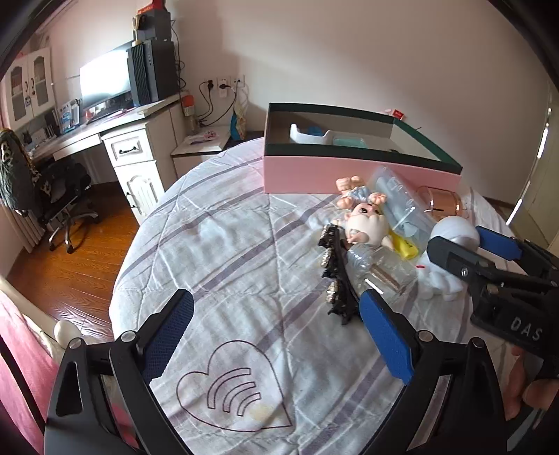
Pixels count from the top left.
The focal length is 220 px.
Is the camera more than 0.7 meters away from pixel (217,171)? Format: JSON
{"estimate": false}
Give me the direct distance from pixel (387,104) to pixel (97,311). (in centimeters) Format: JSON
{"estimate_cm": 212.0}
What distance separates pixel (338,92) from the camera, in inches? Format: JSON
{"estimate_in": 43.2}
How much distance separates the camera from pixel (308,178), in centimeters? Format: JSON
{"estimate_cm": 22.7}
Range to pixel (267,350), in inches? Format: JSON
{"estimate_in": 4.6}
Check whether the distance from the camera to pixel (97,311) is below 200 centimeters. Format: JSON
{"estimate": true}
